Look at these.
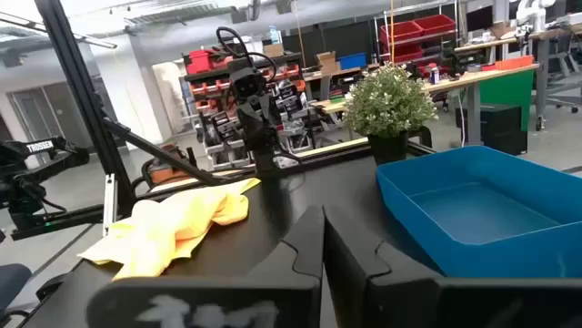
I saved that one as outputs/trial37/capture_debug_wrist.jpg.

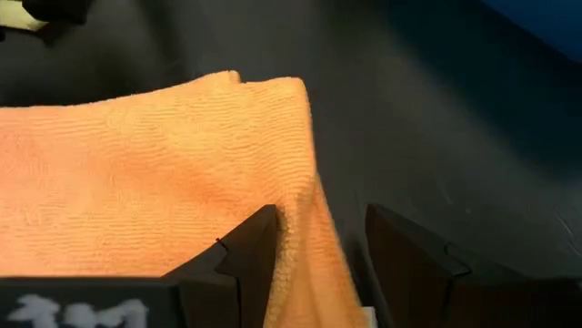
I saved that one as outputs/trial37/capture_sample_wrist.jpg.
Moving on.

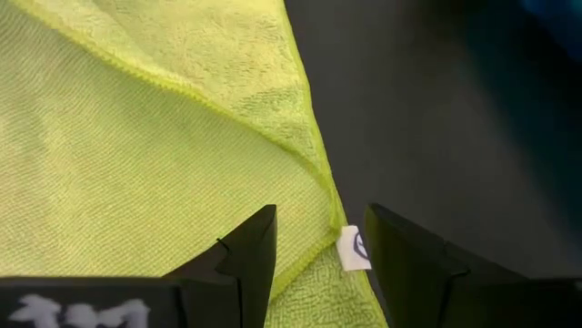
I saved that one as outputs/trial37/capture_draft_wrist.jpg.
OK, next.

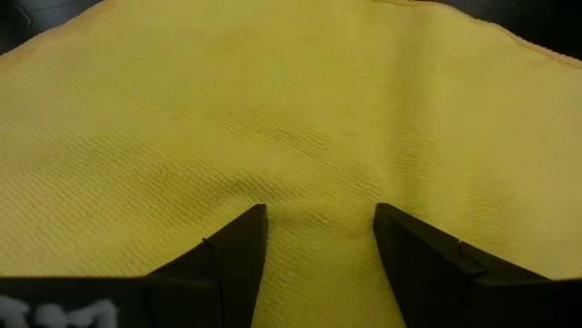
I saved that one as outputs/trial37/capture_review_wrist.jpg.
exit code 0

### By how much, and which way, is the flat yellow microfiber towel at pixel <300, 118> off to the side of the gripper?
Left by 0.7cm

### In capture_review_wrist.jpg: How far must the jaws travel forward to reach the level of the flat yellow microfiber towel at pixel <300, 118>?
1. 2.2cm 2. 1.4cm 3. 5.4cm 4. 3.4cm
4. 3.4cm

